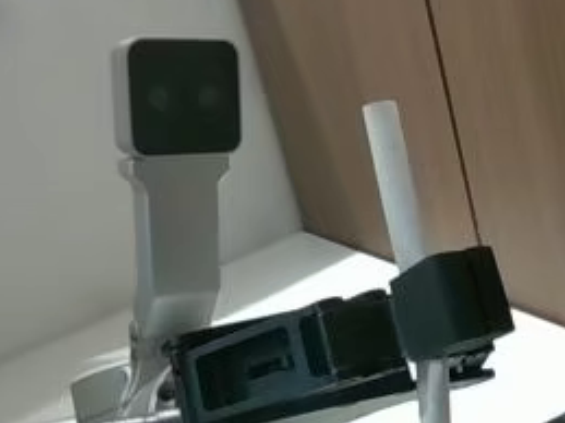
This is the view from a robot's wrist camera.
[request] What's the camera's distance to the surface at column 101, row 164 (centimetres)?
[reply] 94.3
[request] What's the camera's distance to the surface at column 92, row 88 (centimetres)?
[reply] 92.6
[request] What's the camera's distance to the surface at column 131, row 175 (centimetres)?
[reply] 30.8
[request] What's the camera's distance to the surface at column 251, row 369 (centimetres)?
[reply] 19.9
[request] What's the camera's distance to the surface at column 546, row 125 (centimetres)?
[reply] 59.6
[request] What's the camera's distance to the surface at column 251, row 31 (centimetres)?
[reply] 98.1
